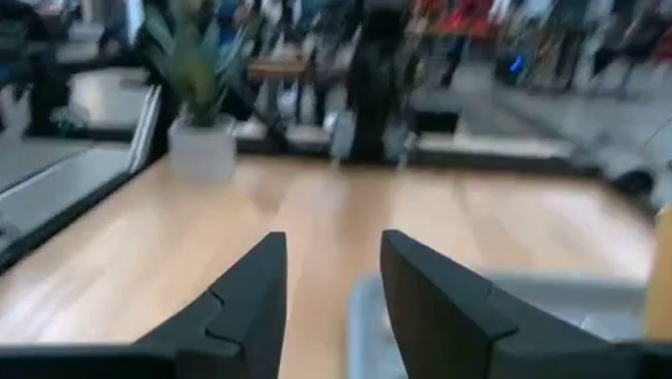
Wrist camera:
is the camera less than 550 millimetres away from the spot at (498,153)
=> No.
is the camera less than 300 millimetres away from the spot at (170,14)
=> No.
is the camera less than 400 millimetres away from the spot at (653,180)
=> No.
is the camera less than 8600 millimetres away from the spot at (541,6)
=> Yes.
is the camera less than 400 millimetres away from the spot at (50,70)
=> No.
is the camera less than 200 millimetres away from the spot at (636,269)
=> No.
